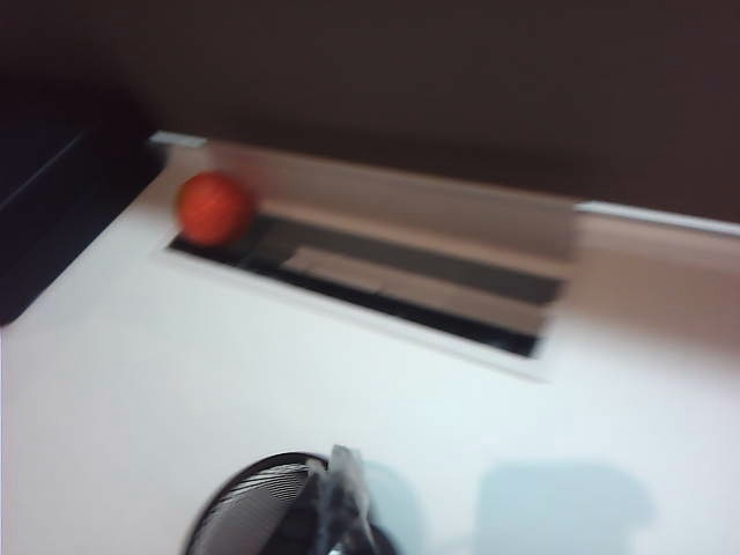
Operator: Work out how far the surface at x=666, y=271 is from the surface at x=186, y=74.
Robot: 45.3 centimetres.
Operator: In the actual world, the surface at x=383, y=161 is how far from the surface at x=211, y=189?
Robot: 16.4 centimetres.
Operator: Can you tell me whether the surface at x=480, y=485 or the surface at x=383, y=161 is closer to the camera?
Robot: The surface at x=480, y=485.
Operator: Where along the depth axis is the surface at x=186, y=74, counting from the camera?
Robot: 50.7 centimetres.
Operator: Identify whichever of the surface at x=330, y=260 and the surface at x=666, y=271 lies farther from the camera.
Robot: The surface at x=330, y=260.
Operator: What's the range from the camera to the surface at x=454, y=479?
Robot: 33.1 centimetres.
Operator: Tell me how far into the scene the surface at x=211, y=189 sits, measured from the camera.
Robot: 49.5 centimetres.
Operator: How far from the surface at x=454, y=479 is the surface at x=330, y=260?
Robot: 22.0 centimetres.
